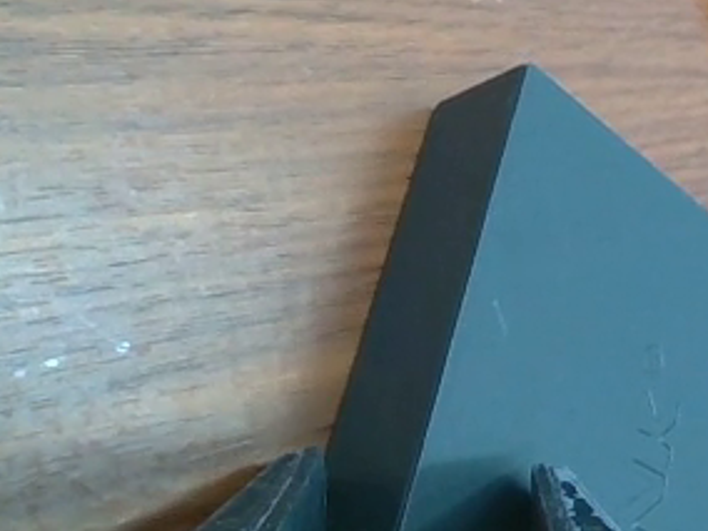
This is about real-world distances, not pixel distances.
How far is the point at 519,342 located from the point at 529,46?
7.9cm

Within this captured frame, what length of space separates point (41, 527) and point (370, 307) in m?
0.063

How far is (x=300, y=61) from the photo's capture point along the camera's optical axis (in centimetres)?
16.8

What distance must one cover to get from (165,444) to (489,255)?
5.5 centimetres

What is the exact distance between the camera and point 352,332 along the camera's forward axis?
0.540 ft

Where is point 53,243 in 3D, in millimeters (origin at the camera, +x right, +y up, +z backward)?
(-40, 3, -139)

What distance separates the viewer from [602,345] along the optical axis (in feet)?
0.522

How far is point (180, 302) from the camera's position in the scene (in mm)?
148

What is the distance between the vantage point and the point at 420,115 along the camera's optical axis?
18.1cm

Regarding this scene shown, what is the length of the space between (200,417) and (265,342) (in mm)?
16

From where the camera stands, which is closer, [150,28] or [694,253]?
[150,28]

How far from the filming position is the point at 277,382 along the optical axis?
0.155 meters

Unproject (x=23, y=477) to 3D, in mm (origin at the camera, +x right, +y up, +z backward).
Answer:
(-43, -28, -131)

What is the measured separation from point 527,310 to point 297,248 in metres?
0.039

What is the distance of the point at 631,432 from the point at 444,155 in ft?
0.188

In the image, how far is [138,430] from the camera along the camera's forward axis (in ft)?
0.462

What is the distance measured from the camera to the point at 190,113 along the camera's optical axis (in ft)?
0.507

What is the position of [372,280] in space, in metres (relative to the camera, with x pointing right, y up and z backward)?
(0.004, -0.003, -0.168)

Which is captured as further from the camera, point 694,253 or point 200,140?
point 694,253

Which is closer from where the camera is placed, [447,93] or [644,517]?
[644,517]

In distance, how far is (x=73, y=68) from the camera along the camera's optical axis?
0.146 metres
